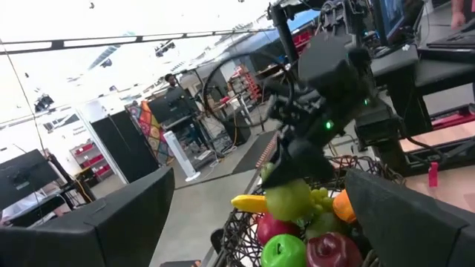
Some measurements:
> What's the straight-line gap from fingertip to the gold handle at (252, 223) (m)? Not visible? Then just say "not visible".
not visible
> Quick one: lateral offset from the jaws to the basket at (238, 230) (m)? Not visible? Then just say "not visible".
left by 0.013 meters
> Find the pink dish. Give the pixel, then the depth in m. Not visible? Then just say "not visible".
not visible
